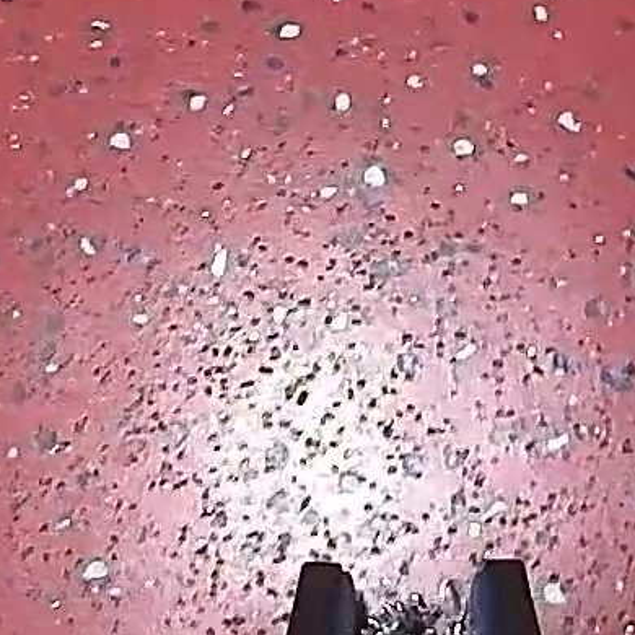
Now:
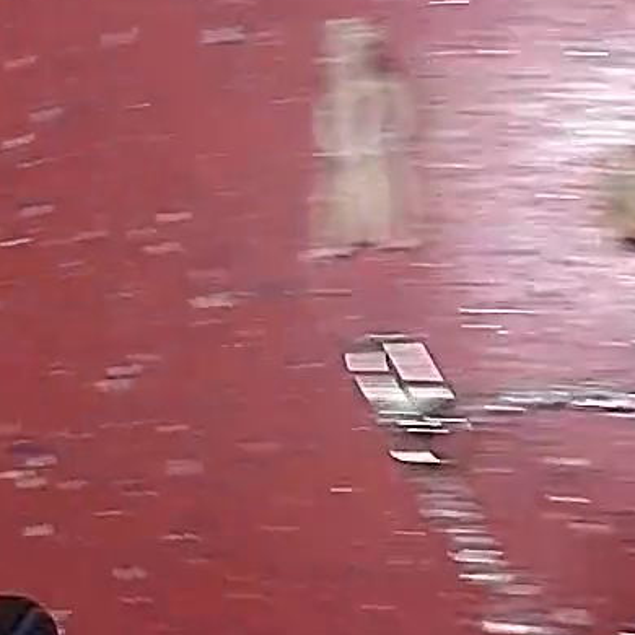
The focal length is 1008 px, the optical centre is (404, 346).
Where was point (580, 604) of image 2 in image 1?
out of view
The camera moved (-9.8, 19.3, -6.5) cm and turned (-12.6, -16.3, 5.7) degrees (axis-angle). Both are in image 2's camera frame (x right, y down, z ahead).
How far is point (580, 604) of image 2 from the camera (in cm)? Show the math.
Same point in image 1: out of view, so can't triangulate
Depth by eye ≈ 20.0 cm
